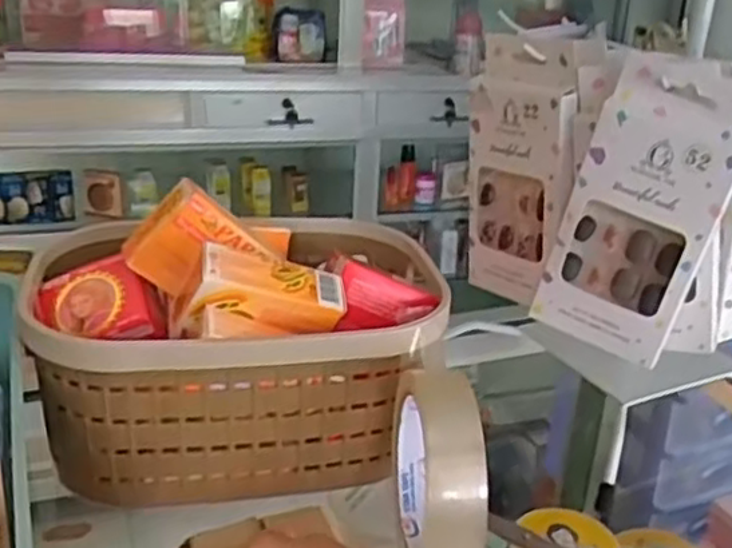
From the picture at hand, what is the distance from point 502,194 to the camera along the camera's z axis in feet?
1.540

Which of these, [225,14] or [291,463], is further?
[225,14]

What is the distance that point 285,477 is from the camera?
43.5 centimetres

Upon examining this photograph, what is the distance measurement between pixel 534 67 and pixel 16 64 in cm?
154.8

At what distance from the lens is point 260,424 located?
41.7cm

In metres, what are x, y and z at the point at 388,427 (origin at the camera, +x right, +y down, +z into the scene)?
(0.012, 0.079, 0.437)

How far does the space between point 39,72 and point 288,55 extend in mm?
516

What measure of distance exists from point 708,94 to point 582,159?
0.065 metres

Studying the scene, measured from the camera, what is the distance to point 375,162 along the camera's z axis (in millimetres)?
1866

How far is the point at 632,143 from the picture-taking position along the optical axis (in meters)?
0.387

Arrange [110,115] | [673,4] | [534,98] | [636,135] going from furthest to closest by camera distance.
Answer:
[673,4]
[110,115]
[534,98]
[636,135]

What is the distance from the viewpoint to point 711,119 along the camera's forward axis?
1.227ft

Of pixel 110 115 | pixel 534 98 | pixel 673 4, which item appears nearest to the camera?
pixel 534 98

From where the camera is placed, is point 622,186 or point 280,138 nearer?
point 622,186

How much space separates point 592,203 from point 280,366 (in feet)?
0.561

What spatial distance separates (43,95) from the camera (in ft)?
5.864

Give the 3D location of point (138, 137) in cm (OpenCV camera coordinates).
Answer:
(-47.1, -28.5, 178.4)

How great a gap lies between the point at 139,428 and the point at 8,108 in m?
1.556

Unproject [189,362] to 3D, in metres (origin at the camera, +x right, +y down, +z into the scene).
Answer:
(-0.081, 0.041, 0.395)

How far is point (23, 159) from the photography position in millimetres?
1816

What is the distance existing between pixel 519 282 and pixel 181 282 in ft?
0.594

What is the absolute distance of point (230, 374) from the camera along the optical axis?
404 millimetres

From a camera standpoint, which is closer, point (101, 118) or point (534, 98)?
point (534, 98)
